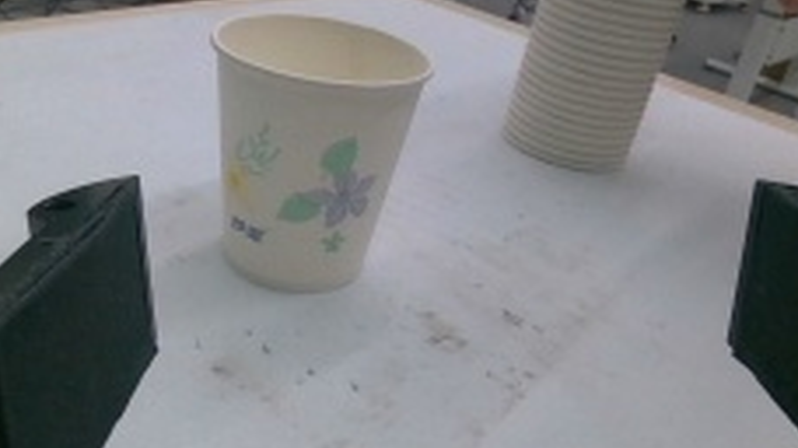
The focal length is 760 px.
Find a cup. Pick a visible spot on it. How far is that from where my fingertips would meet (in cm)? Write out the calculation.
Where the fingertips would meet: pixel (439, 263), depth: about 11.4 cm
Cup: pixel (306, 211), depth: about 24.7 cm
Ahead = object depth - fingertip depth = 24.7 - 11.4 = 13.3 cm
Right of the fingertips: about -3.2 cm
Down from the fingertips: about -0.8 cm
Straight-line distance = sqrt(ahead^2 + right^2 + down^2) = sqrt(13.3^2 + (-3.2)^2 + (-0.8)^2) = 13.7 cm
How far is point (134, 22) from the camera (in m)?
0.494
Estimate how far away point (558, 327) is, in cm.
27.7
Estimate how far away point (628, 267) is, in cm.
32.5
